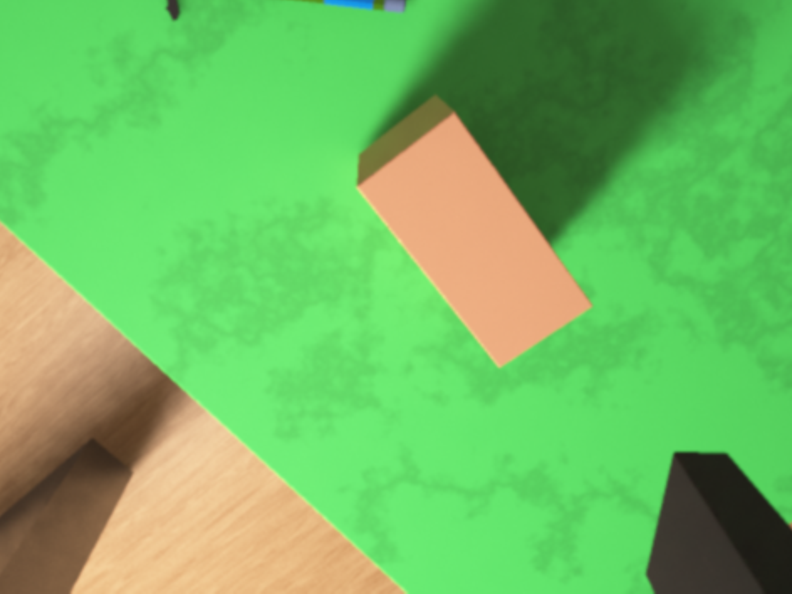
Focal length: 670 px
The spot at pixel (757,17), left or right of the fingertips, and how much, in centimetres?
Approximately 20.4 cm to the right.
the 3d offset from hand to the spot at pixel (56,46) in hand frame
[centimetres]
The fingertips need to go 15.5 cm to the left, 4.8 cm up and 28.5 cm forward.
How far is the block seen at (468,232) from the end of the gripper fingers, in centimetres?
I'd put it at 21.2 cm.
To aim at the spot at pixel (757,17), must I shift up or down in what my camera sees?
Should be up.
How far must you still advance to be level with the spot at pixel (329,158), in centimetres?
28.6 cm ahead.
